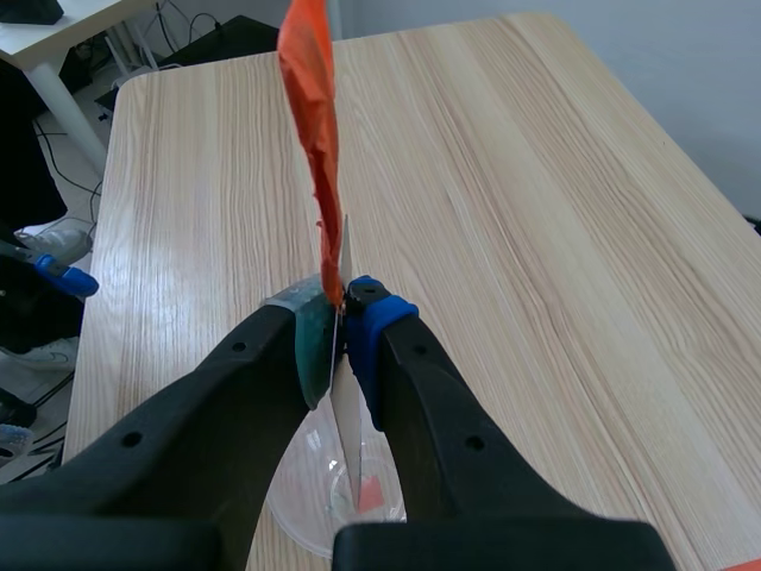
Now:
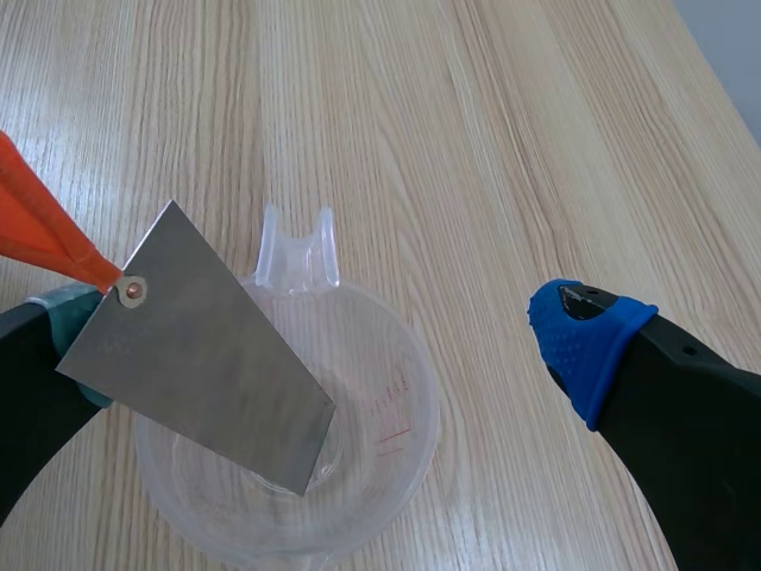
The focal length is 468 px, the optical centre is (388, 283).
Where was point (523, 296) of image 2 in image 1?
[529, 362]
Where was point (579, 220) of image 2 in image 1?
[567, 290]
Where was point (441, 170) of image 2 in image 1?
[450, 272]
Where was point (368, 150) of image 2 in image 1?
[393, 268]
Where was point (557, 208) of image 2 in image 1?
[547, 284]
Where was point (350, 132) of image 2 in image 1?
[378, 257]
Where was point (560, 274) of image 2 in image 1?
[556, 337]
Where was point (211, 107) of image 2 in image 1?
[278, 259]
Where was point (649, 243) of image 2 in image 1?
[630, 297]
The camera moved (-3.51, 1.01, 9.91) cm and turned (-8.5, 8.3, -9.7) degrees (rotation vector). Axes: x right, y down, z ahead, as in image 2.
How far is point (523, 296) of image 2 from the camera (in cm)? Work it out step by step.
Same point in image 1: (529, 362)
Lens distortion: small
Corrected for the turn = (529, 362) rotated by (8.5, -8.3, 9.7) degrees = (447, 307)
Parallax in x = 447 − 523 = -76 px
Pixels from centre = 447 − 388 = 59 px
Depth = (focal length × move right − pixels from centre × move ahead) ÷ parallax = (468 × (-3.51) − 59 × 9.91) ÷ (-76) = (-1642.68 − 584.69) ÷ (-76) = -2227.37 ÷ (-76) = 29.3 cm
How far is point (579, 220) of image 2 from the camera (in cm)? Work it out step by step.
Same point in image 1: (567, 290)
Lens distortion: small
Corrected for the turn = (567, 290) rotated by (8.5, -8.3, 9.7) degrees = (496, 245)
Parallax in x = 496 − 579 = -83 px
Pixels from centre = 496 − 388 = 108 px
Depth = (focal length × move right − pixels from centre × move ahead) ÷ parallax = (468 × (-3.51) − 108 × 9.91) ÷ (-83) = (-1642.68 − 1070.28) ÷ (-83) = -2712.96 ÷ (-83) = 32.7 cm
